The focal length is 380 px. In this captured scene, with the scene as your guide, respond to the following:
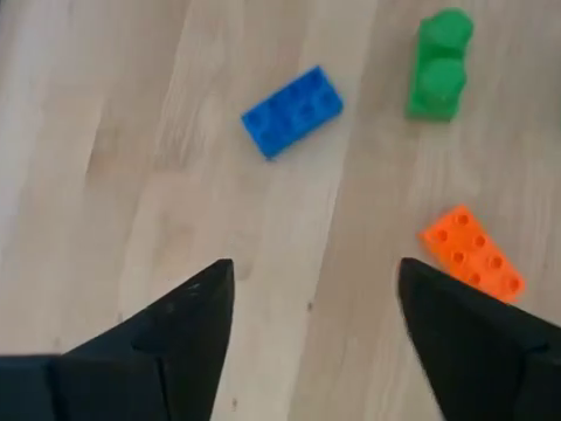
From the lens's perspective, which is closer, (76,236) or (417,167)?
(417,167)

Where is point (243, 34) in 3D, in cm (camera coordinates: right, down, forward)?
(-2.7, -12.9, 27.7)

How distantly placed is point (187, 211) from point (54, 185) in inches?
4.19

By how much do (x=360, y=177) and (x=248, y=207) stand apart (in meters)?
0.080

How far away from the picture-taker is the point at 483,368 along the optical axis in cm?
6.8

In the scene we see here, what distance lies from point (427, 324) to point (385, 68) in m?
0.218

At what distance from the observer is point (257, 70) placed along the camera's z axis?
27.3cm

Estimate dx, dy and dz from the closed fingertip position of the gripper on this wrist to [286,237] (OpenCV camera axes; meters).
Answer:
(-0.007, -0.001, 0.150)

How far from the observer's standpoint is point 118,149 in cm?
28.1

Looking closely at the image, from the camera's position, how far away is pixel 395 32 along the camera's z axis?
0.866 feet

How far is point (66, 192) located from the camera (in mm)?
283

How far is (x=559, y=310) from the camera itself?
234 millimetres

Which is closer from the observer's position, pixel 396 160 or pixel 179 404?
pixel 179 404

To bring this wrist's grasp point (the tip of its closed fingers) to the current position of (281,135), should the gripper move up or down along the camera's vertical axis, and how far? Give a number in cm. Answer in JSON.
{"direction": "up", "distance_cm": 6.9}

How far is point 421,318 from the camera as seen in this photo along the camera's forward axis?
0.092 meters

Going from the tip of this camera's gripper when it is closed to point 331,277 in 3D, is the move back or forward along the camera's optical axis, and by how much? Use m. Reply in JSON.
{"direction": "forward", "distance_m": 0.144}

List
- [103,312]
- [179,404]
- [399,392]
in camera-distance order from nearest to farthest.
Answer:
1. [179,404]
2. [399,392]
3. [103,312]

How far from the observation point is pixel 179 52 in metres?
0.282

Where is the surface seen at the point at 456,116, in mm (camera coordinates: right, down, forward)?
(119, -63, 253)

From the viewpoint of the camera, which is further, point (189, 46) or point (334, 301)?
point (189, 46)

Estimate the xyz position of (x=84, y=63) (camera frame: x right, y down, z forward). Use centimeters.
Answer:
(-15.0, -11.2, 29.1)

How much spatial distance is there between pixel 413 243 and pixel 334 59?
139 mm

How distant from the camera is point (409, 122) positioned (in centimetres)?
25.7

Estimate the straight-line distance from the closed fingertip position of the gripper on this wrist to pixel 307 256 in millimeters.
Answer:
148

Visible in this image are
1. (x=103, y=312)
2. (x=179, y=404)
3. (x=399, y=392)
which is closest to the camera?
(x=179, y=404)

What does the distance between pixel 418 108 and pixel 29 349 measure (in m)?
0.321

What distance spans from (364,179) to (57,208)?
8.85 inches
